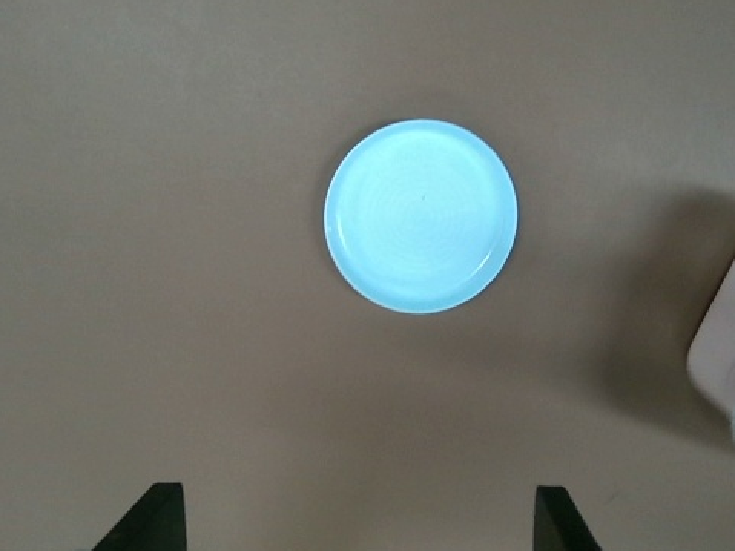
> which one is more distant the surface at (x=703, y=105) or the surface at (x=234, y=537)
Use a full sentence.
Between the surface at (x=703, y=105) and the surface at (x=234, y=537), the object deeper in the scene is the surface at (x=234, y=537).
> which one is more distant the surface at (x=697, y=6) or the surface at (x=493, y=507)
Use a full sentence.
Between the surface at (x=697, y=6) and the surface at (x=493, y=507), the object deeper in the scene is the surface at (x=493, y=507).
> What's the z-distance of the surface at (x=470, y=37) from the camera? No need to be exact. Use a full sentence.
The z-distance from the camera to the surface at (x=470, y=37) is 555mm.
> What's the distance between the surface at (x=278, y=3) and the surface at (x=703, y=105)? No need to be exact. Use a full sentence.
As the crow flies, the surface at (x=278, y=3) to the surface at (x=703, y=105) is 416mm.
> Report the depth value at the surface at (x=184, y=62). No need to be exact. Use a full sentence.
The range from the camera to the surface at (x=184, y=62) is 560mm.
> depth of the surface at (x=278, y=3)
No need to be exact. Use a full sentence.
The surface at (x=278, y=3) has a depth from the camera of 549mm.
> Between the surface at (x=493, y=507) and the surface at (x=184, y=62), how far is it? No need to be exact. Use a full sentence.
The surface at (x=184, y=62) and the surface at (x=493, y=507) sit about 566mm from each other.
